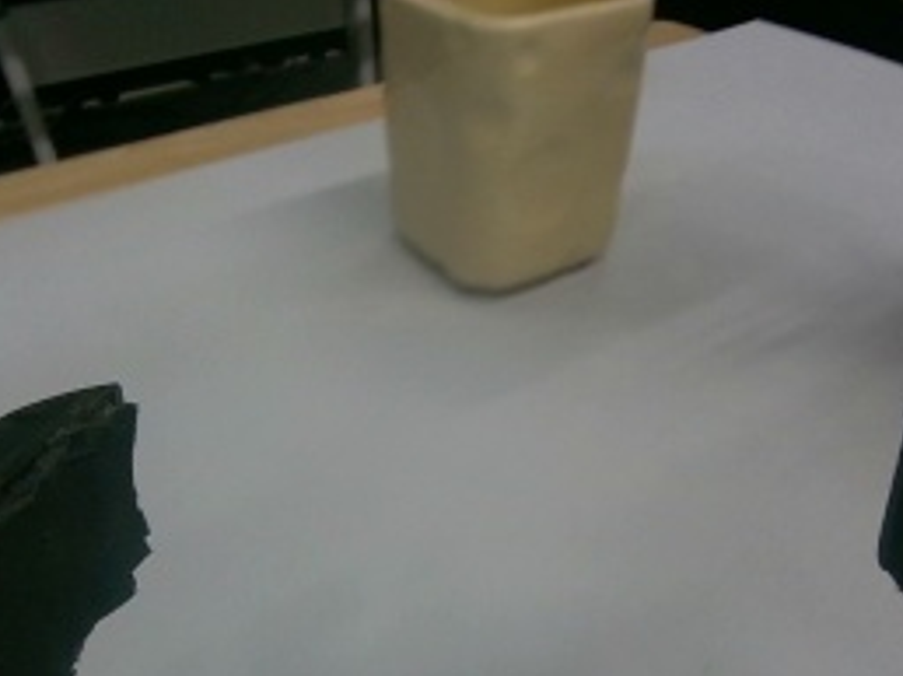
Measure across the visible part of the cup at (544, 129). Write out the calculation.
Actual size ≈ 9.8 cm
Edges: (386, 129), (631, 129)
Apparent size = 631 - 386 = 245 px
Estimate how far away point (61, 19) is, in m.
1.48
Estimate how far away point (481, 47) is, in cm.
24.9
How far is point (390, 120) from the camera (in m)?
0.31
